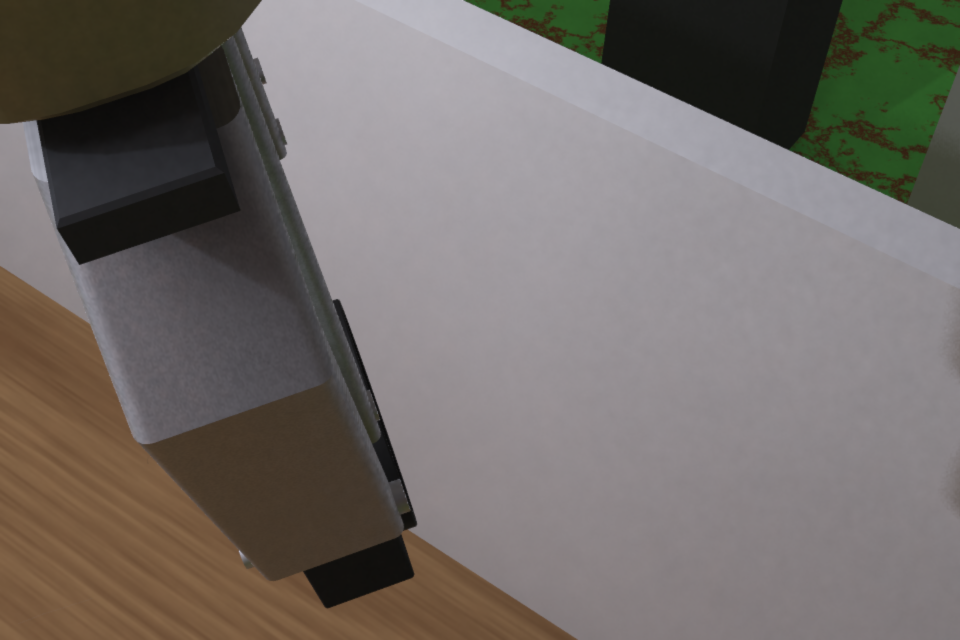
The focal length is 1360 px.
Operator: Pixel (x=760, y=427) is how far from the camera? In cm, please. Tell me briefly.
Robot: Estimated at 40.3 cm.
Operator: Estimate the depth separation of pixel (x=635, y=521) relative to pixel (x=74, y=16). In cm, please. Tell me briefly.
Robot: Roughly 36.8 cm farther from the camera.
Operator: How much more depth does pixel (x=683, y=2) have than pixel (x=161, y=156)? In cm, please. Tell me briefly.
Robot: Close to 146.4 cm.
